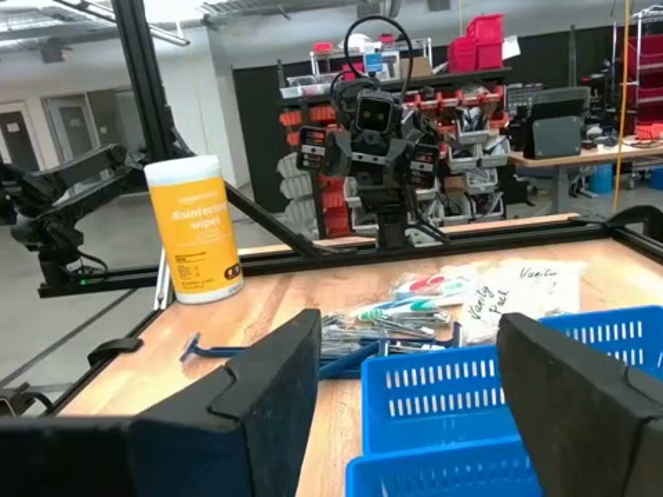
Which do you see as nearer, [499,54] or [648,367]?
[648,367]

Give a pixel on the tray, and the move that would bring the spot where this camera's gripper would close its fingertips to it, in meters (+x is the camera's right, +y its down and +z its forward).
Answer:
[455,402], offset (0.082, 0.106, 0.248)

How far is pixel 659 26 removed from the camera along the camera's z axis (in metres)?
4.027

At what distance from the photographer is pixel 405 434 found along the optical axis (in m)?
0.347

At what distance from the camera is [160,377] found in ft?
1.625

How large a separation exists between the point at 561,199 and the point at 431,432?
2.787 metres

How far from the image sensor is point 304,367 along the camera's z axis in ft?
0.286

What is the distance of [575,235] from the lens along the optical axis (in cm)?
72.3

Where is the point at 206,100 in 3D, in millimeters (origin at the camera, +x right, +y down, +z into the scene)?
(-1400, -1677, 5174)

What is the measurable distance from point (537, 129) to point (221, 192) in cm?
201.7

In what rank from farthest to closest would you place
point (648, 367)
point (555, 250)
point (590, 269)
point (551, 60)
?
1. point (551, 60)
2. point (555, 250)
3. point (590, 269)
4. point (648, 367)

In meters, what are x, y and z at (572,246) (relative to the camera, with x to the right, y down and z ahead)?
(0.396, -0.003, 0.706)

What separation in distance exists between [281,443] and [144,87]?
2.409 feet

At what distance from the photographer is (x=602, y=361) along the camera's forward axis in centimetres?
7.3

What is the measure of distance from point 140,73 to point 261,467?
0.746 meters

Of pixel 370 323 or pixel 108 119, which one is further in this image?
pixel 108 119

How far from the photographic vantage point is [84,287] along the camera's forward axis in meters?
0.807

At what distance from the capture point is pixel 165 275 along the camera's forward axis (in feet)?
2.346
